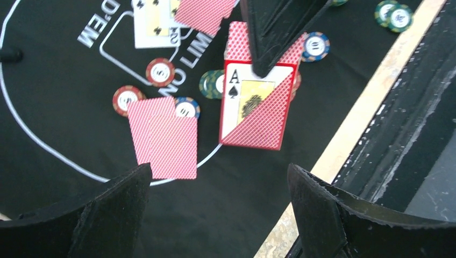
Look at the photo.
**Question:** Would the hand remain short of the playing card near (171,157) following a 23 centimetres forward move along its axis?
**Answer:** No.

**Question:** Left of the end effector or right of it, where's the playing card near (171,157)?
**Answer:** left

